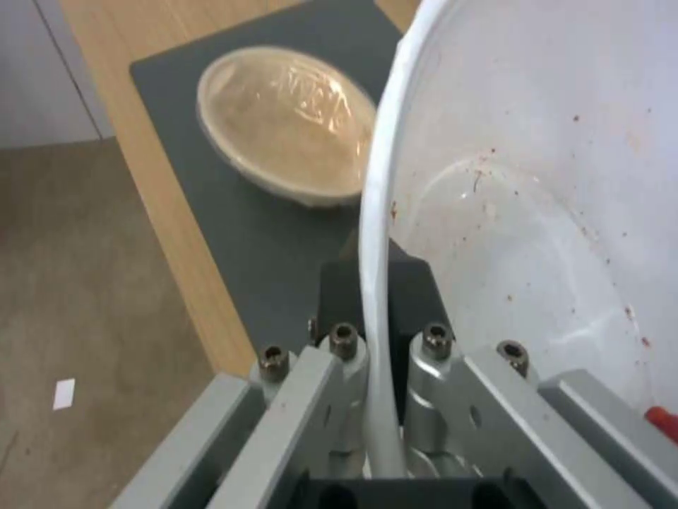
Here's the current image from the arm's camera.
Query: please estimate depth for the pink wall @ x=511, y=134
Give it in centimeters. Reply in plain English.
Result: I'd need a view that shows the pink wall, and this one doesn't.
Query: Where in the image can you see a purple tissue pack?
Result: This photo doesn't show any purple tissue pack.
Query: Based on this photo, what's the distance between the bowl @ x=537, y=211 and the surface at x=189, y=88 (centimeters)? Reply in plain English.
Result: The actual distance between the bowl @ x=537, y=211 and the surface at x=189, y=88 is close to 43.1cm.
Query: Judging from the image, how far is the surface at x=597, y=278 from the surface at x=423, y=162 (centimeters)? Reply in plain English.
Result: The direct distance between the surface at x=597, y=278 and the surface at x=423, y=162 works out to 10.6cm.
Query: How far does the camera sit from the surface at x=45, y=260 (centimeters)? Reply in plain English.
Result: In this image, the depth of the surface at x=45, y=260 is roughly 114.6cm.
